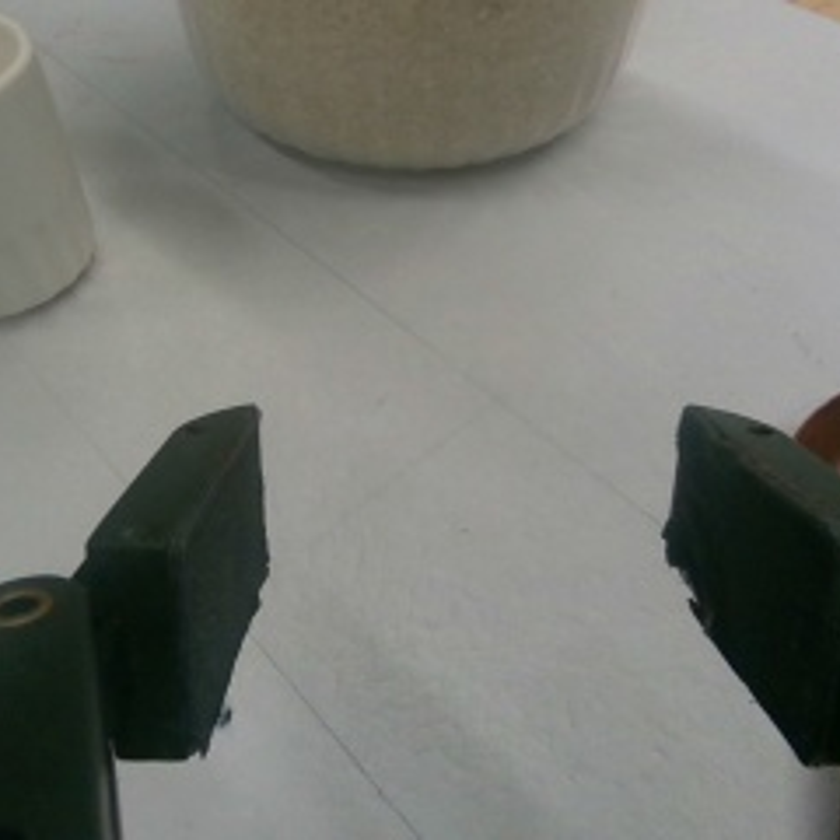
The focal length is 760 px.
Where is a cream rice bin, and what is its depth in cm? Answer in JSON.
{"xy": [383, 82], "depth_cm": 23.2}
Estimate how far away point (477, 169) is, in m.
0.282
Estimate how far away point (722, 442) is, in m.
0.091
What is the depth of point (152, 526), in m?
0.073
